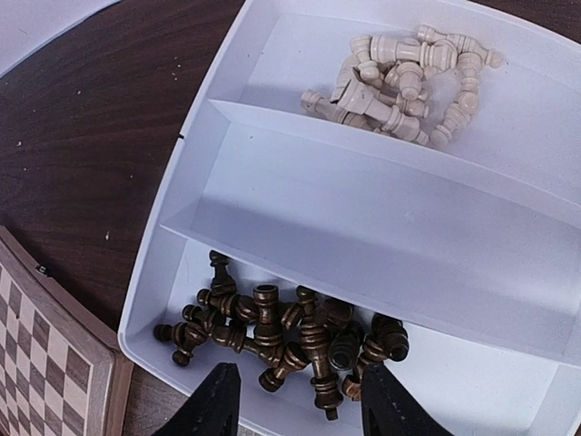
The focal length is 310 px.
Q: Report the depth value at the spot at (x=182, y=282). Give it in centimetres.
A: 19.2 centimetres
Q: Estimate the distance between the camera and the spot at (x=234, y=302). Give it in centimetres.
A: 17.0 centimetres
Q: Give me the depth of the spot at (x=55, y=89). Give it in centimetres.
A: 28.1 centimetres
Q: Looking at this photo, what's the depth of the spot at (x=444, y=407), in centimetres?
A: 14.2 centimetres
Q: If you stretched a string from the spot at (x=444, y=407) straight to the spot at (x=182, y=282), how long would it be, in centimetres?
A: 18.3 centimetres
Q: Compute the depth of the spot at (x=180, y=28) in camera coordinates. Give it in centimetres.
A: 23.7 centimetres
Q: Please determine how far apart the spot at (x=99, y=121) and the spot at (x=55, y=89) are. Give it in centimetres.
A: 13.6 centimetres
